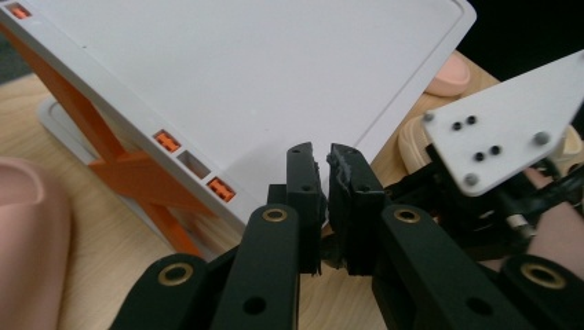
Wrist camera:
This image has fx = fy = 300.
1. From where this photo was taken, how far away is the spot at (324,63)?
Options: 12.5 inches | 25.9 inches | 6.0 inches | 2.9 inches
6.0 inches
2. Depth order question: does the spot at (152,123) come after the spot at (327,19) going away from the camera?
Options: No | Yes
No
3. the depth at the spot at (168,63)?
Options: 1.7 inches | 1.0 inches | 5.0 inches | 2.9 inches
5.0 inches
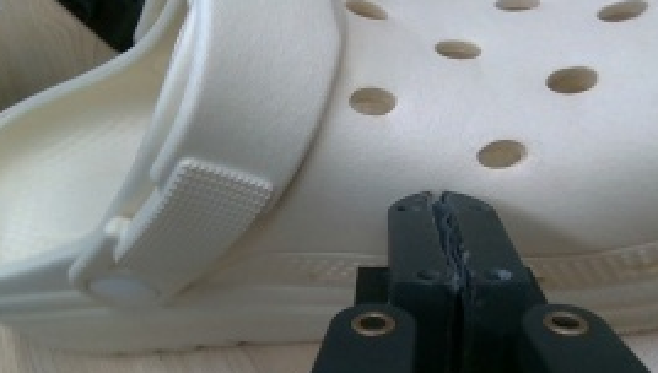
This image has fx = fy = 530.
4. From where this photo was taken, how far away is the spot at (276,160)?
Options: 1.2 inches | 7.1 inches | 2.2 inches | 4.0 inches
4.0 inches
5. Depth order question: does the spot at (497,128) come after the spot at (180,322) going away from the camera?
Options: No | Yes
No
6. the depth at the spot at (227,185)?
Options: 7.0 inches | 12.3 inches | 4.0 inches | 2.3 inches
4.0 inches
